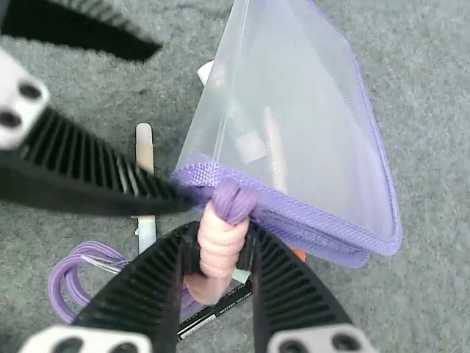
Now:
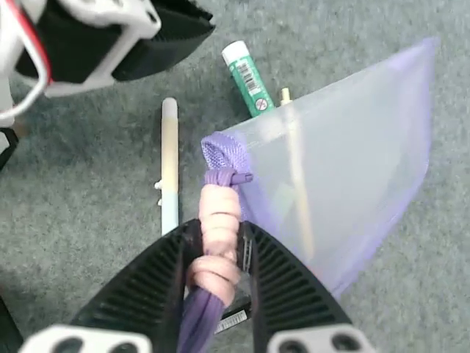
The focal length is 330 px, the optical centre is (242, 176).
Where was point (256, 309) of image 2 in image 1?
on the gripper
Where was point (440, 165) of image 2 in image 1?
[428, 177]
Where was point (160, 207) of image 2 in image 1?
[137, 236]
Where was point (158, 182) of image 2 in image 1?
hidden
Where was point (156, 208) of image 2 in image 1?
[134, 238]
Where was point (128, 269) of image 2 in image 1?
on the gripper
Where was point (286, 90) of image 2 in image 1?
[267, 109]
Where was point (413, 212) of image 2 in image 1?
[402, 226]
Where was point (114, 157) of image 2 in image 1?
hidden
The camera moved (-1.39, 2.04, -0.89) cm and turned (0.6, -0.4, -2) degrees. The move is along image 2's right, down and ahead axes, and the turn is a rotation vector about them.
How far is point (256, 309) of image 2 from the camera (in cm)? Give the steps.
Match in image 1: it moves with the camera, so can't triangulate
Depth by eye ≈ 9.0 cm
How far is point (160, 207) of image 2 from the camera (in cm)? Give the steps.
Match in image 1: (137, 236)
Lens distortion: small
With the camera's turn undone = (137, 236) rotated by (-0.6, 0.4, 2) degrees = (137, 236)
Parallax in y = 236 − 207 = 29 px
Pixels from centre = 236 − 176 = 60 px
Depth = (focal length × move down − pixels from centre × move ahead) ÷ parallax = (330 × 2.04 − 60 × (-0.89)) ÷ 29 = (673.2 − (-53.4)) ÷ 29 = 726.6 ÷ 29 = 25.1 cm
